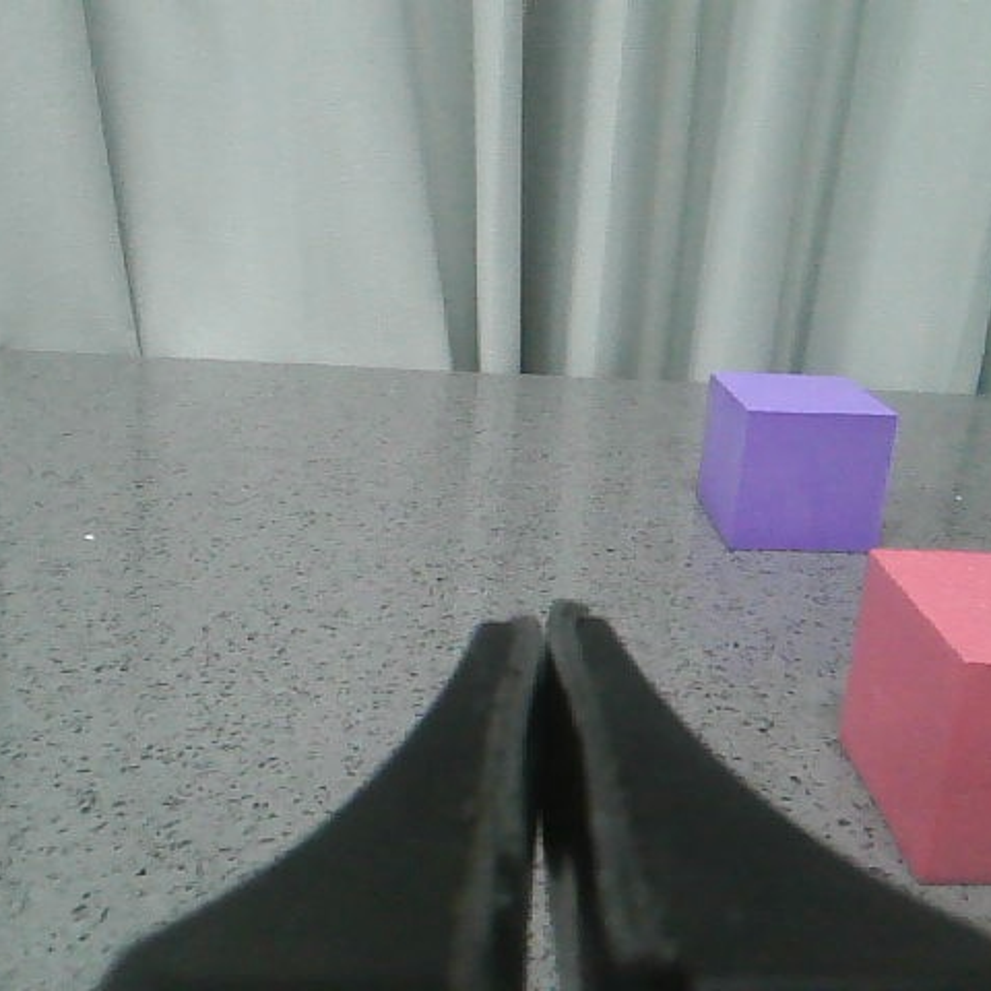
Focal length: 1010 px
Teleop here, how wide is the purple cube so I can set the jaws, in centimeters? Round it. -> 8 centimeters.
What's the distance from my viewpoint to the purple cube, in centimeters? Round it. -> 40 centimeters.
